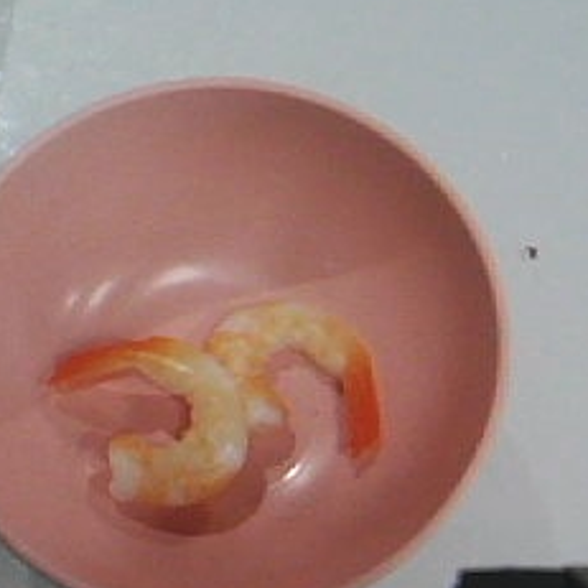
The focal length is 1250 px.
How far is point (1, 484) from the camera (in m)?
0.29
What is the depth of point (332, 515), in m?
0.32
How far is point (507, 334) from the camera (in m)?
0.29
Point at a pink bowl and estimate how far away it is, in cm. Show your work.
Location: (434, 253)
Edge pixels: (15, 552), (411, 156)
Apparent span = sqrt((411 - 15)**2 + (552 - 156)**2) = 560 px
Actual span ~ 13.5 cm
Distance = focal length * actual span / apparent span = 1250 * 13.5 / 560 = 30.1 cm
